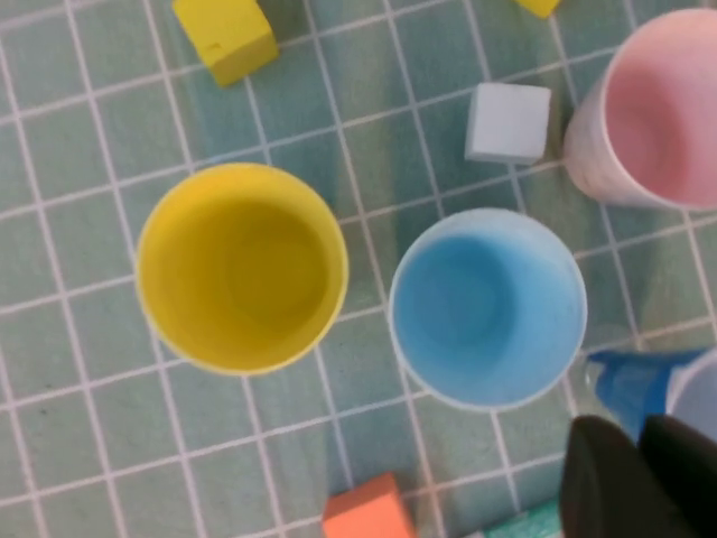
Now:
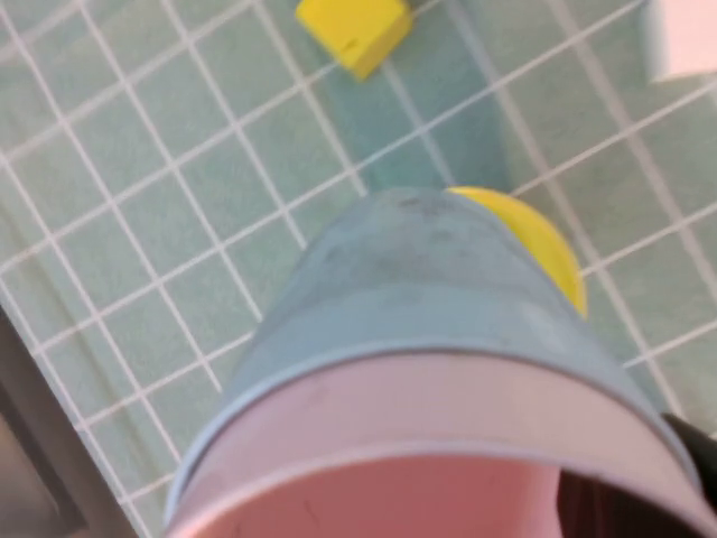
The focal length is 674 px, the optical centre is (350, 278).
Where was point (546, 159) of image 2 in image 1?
[363, 204]
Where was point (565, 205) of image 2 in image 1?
[373, 246]
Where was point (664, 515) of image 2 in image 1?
on the gripper
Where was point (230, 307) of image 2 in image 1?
[34, 267]
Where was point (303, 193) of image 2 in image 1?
[139, 174]
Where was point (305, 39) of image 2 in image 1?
[179, 37]
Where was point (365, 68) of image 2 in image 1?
[226, 77]
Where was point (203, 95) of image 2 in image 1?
[67, 59]
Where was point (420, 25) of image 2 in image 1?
[286, 56]
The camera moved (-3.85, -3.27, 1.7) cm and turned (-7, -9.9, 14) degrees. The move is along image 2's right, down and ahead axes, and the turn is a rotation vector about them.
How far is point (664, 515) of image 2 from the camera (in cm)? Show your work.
In image 1: it moves with the camera, so can't triangulate
Depth: about 8.2 cm
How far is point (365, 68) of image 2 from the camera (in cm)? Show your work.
In image 1: (226, 77)
Lens distortion: small
Corrected for the turn = (226, 77) rotated by (7, 9.9, -14) degrees = (284, 13)
Disparity in x = 284 - 365 = -81 px
Pixels from centre = 284 - 350 = -66 px
Depth = (focal length * move right - pixels from centre * move ahead) / disparity = (674 * (-3.85) - (-66) * 1.7) / (-81) = (-2594.9 - (-112.2)) / (-81) = -2482.7 / (-81) = 30.7 cm
